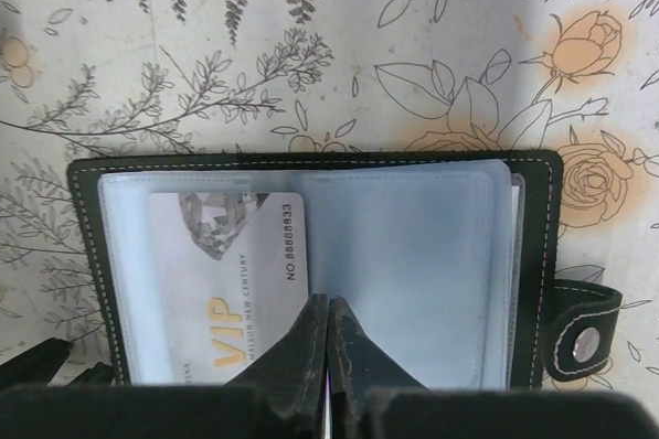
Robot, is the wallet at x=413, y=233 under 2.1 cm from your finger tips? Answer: no
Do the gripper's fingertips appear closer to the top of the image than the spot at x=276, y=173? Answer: No.
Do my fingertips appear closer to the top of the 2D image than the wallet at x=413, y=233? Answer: No.
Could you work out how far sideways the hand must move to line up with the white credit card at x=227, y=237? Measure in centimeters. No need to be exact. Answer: 3 cm left or so.
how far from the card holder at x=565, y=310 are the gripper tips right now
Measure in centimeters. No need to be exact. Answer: Around 7 cm to the card holder at x=565, y=310.
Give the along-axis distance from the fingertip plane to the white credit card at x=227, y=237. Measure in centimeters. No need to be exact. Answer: 2 cm.
